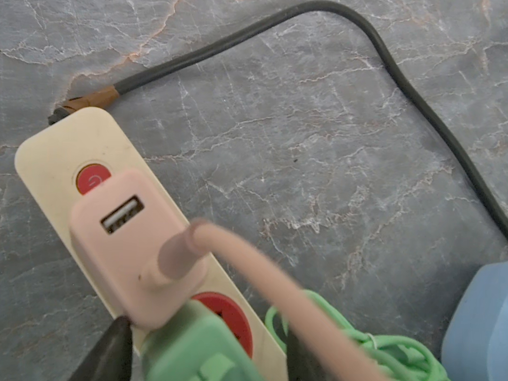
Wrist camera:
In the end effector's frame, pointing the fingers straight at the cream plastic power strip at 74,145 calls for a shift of 5.8 centimeters left and 2.7 centimeters up.
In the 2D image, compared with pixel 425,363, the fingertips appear higher.
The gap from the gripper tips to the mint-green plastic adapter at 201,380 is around 1.5 centimeters.
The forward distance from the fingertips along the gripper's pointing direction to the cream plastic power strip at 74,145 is 5.9 centimeters.
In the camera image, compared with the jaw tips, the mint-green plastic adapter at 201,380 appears lower.
